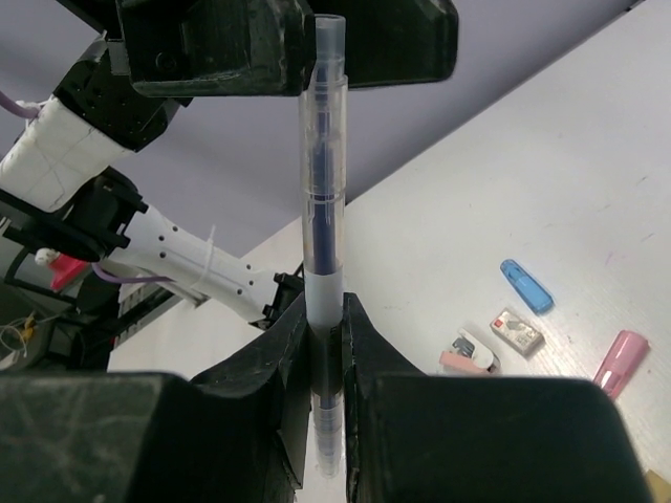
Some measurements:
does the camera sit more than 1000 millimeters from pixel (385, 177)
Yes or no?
no

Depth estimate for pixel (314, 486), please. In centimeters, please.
52.4 centimeters

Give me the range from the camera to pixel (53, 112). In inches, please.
11.0 inches

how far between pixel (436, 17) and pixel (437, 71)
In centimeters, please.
1.0 centimeters

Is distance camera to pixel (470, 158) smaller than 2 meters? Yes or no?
yes

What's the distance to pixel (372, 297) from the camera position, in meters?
0.649 meters

